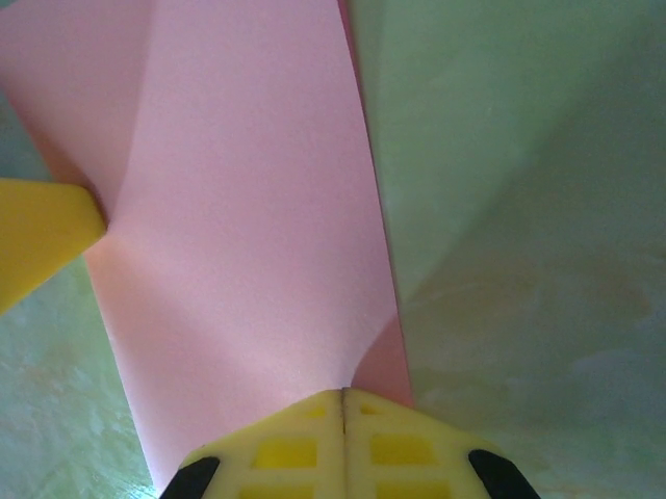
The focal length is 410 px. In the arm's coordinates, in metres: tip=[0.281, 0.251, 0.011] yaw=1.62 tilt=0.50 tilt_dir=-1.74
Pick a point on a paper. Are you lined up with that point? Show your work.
Paper: at (209, 119)
Spot straight below the gripper: (347, 403)
Error right in the picture ≈ -0.030 m
Error up in the picture ≈ 0.064 m
Picture right, in the arm's axes = (cos(yaw), sin(yaw)) = (cos(1.62), sin(1.62)) = (-0.049, 0.999)
Picture up, in the arm's axes = (-sin(yaw), cos(yaw)) = (-0.999, -0.049)
Move = error right · picture right + error up · picture up = -0.030 · (-0.049, 0.999) + 0.064 · (-0.999, -0.049) = (-0.062, -0.033) m
Goal = tip + move = (0.281, 0.251) + (-0.062, -0.033) = (0.219, 0.218) m
Distance to move = √((-0.062)² + (-0.033)²) = 0.070 m
Lined up (within 0.02 m)? 0.070 ≥ 0.02, so no
